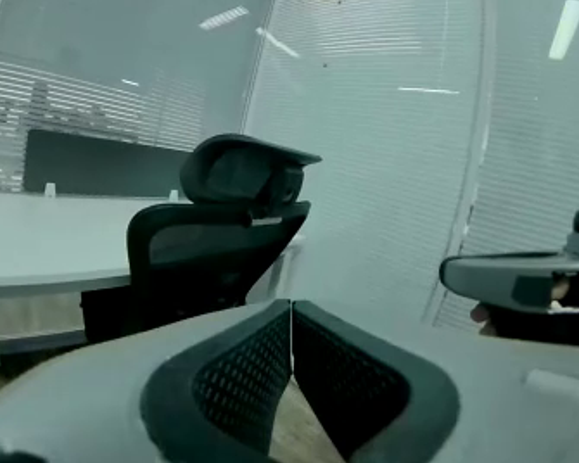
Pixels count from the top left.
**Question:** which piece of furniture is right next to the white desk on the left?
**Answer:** the black office chair

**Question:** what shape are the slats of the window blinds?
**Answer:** They're long, thin, straight strips.

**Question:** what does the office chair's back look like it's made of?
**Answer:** It looks like dark mesh in a plastic frame.

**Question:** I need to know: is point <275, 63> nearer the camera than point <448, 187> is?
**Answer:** no

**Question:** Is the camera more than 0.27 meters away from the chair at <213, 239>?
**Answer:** yes

